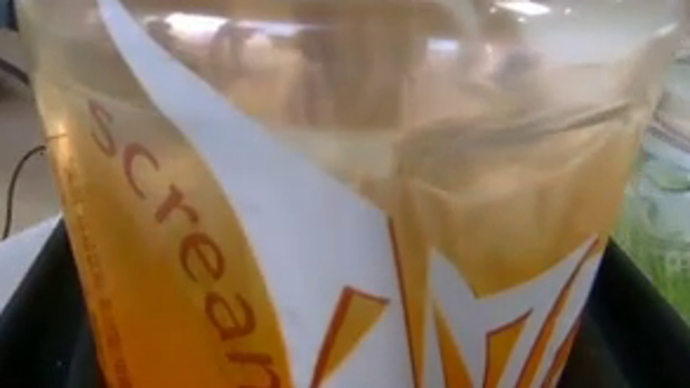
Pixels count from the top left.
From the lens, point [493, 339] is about 0.07 meters away.
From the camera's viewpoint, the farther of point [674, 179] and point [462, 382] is point [674, 179].
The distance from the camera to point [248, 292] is 0.07 meters.
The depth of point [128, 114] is 0.06 meters.
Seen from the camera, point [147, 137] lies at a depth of 0.06 meters.
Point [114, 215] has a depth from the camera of 0.07 meters.
